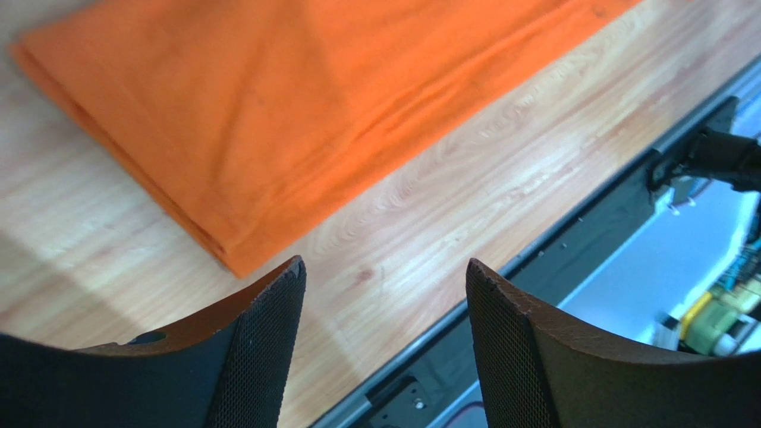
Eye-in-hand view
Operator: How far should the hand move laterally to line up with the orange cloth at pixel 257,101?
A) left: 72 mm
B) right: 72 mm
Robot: A
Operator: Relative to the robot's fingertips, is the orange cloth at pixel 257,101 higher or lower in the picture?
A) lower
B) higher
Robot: B
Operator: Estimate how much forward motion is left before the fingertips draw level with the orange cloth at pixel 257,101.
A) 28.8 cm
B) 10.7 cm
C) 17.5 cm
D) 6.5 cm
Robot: B
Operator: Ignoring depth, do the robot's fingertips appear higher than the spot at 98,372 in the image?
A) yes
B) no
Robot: A
